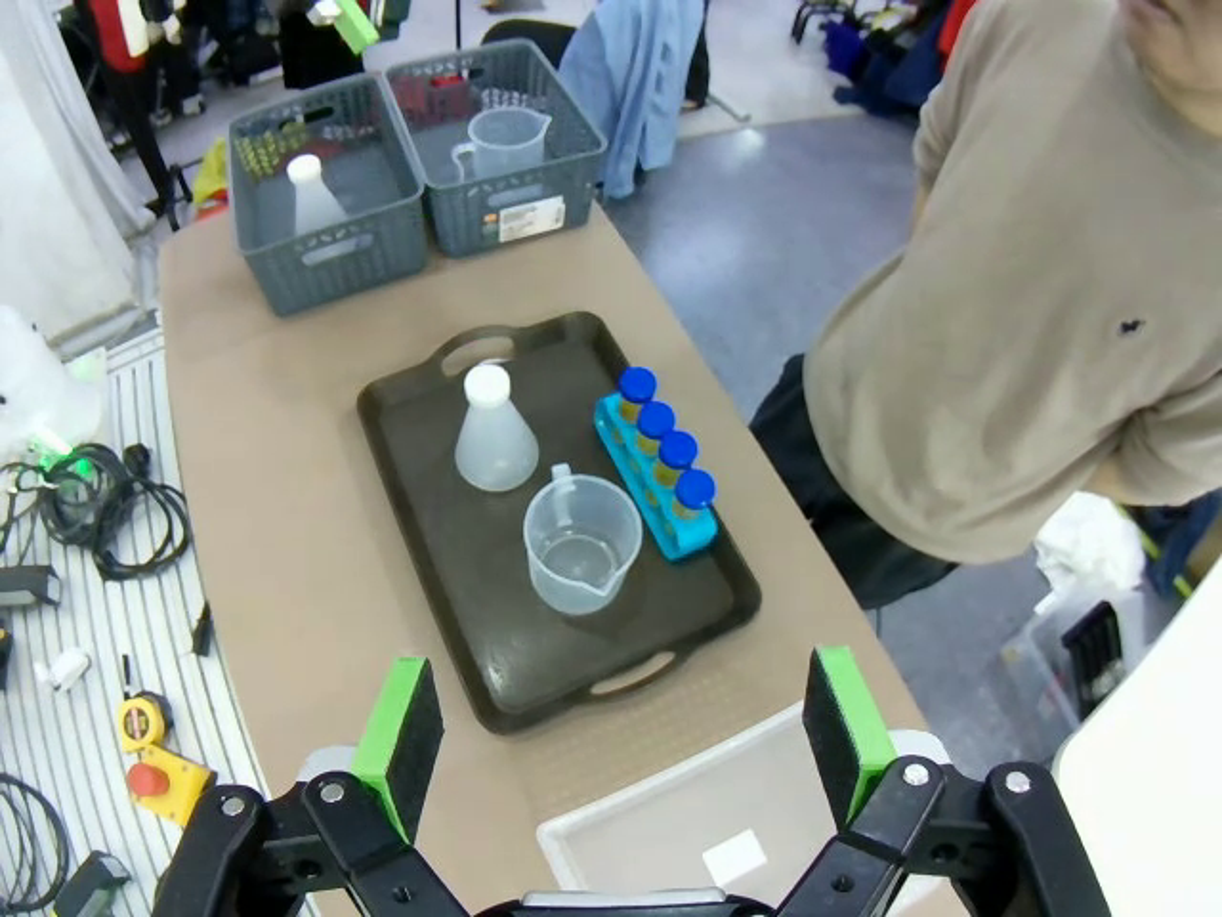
Width across the white translucent conical flask located at (x=499, y=447), please. Reply in plain English. 6.3 centimeters
Estimate depth: the white translucent conical flask located at (x=499, y=447). Reply in plain English. Approximately 62.7 centimeters.
